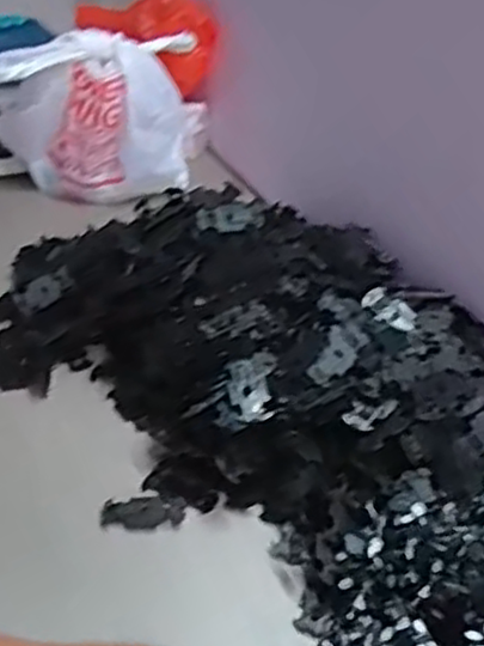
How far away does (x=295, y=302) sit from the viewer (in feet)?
2.48

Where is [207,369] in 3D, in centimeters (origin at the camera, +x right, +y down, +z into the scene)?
(-3.0, 4.0, 70.3)

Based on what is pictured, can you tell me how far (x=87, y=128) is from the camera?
104.8 cm

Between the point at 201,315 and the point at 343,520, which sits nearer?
the point at 343,520

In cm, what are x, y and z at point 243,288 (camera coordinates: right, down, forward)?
(0.1, -3.1, 74.6)

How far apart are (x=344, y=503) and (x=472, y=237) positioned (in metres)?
0.94

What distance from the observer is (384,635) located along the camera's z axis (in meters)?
0.51

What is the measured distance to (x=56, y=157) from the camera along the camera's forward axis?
109.1 centimetres

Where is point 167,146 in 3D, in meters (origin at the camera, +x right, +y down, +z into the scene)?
(-0.098, -0.232, 1.094)

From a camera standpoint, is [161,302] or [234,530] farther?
[161,302]

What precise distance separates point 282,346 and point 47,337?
0.24 meters

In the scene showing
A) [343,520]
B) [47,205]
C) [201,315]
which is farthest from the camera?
[47,205]

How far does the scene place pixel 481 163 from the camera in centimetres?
144.1

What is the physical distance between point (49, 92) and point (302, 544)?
68.9 cm

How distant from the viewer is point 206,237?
2.652 ft

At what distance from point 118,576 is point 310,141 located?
3.388ft

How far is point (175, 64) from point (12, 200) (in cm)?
30.1

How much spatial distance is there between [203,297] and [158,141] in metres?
0.39

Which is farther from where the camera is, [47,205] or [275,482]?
[47,205]

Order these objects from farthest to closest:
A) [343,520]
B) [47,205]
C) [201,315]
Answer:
[47,205], [201,315], [343,520]

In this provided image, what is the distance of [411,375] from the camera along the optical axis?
0.68 meters

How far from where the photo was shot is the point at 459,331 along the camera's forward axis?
2.430 ft

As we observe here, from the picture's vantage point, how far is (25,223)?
1.13 m
